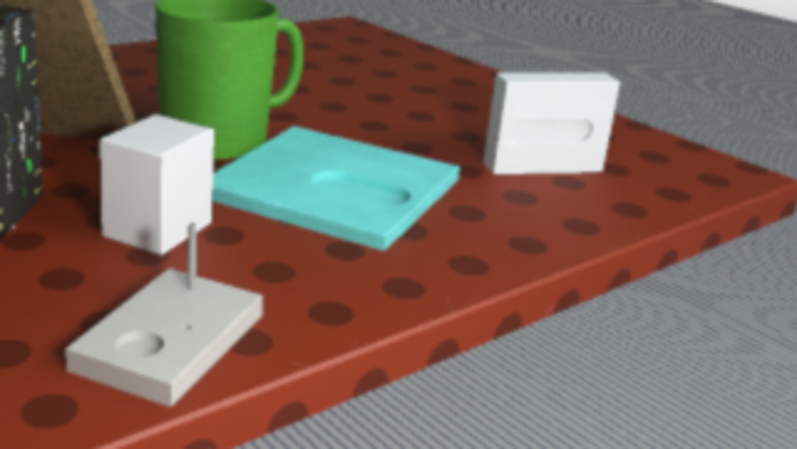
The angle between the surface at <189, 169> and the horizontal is 90°.
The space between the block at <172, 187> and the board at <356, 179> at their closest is 2.9 cm.
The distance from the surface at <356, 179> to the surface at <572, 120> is 17.2 cm.
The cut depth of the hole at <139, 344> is 0.5 cm.
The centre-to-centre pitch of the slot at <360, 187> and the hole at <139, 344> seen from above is 23.4 cm.
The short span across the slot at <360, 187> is 3.6 cm.
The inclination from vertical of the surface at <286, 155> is 90°.
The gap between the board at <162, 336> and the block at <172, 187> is 3.7 cm.
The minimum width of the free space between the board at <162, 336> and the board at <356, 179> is 10.6 cm.
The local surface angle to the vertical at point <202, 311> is 90°.
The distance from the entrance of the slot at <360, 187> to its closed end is 0.6 cm.
